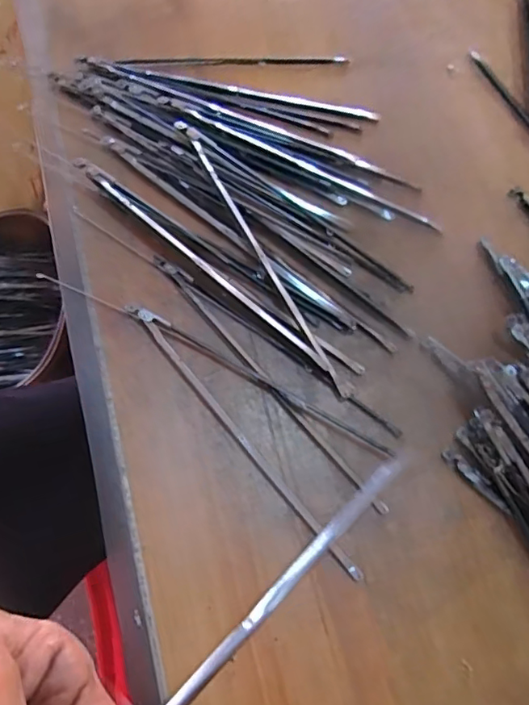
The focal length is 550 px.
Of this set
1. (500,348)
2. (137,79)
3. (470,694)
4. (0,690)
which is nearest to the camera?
(0,690)

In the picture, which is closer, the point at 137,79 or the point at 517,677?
the point at 517,677

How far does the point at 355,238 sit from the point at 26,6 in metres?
0.276

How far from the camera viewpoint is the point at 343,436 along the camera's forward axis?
0.978 ft

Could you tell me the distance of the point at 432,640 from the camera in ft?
0.871

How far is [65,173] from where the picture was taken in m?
0.331

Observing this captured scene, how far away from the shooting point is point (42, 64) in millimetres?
364

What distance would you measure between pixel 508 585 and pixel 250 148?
0.285 m

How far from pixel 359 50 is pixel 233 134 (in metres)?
0.113

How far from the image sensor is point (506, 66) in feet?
1.307

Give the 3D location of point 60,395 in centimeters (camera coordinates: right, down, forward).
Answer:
(-14.7, 3.2, 38.1)

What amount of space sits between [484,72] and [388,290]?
0.180 meters

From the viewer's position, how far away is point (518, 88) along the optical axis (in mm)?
395

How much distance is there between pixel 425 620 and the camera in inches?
10.61

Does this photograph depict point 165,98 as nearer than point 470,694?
No

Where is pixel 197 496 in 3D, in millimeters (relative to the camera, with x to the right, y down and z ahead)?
(-36, 76, 279)

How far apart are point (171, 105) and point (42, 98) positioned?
0.091m

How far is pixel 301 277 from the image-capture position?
32.9cm

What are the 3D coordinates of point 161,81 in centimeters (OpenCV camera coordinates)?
(-6.7, -17.1, 36.2)

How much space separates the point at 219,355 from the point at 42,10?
273 mm

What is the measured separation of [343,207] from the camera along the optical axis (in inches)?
13.73

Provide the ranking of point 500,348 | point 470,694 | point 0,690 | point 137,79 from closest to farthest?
1. point 0,690
2. point 470,694
3. point 500,348
4. point 137,79
